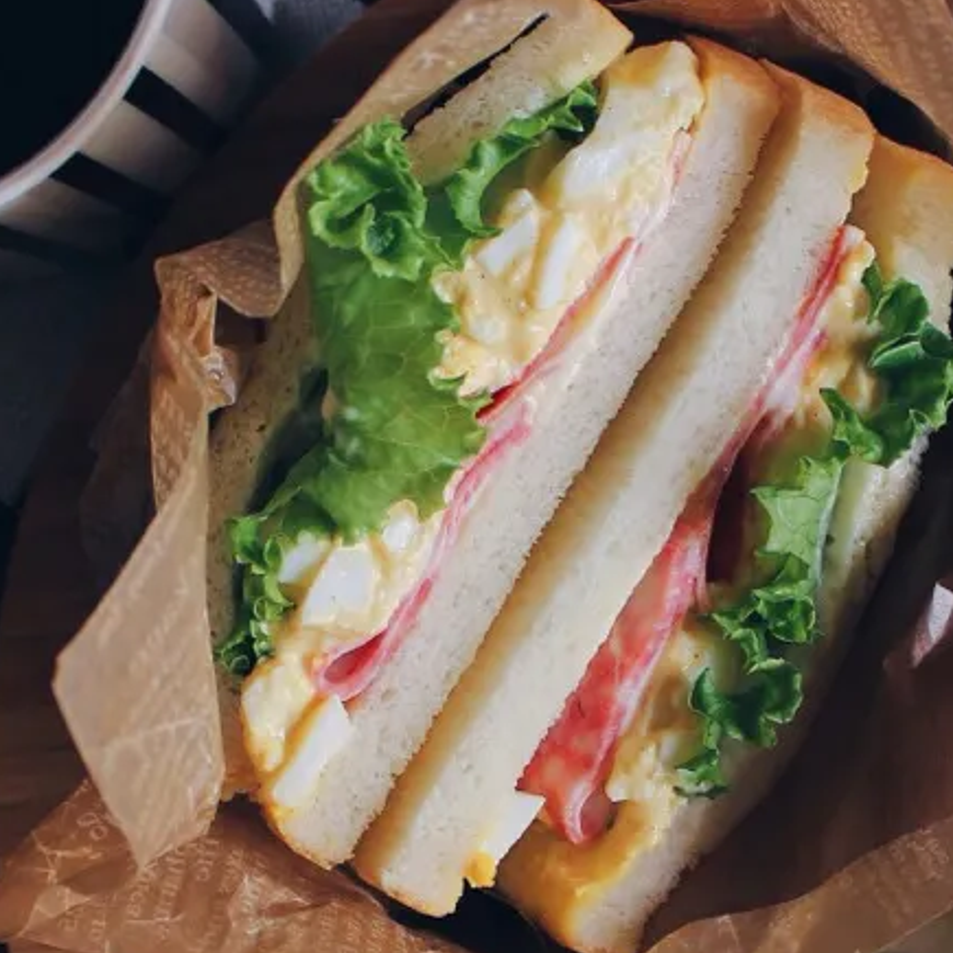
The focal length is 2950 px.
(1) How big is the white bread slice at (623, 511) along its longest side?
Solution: About 13.0 cm.
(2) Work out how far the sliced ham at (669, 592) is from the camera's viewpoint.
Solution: About 42.1 cm.
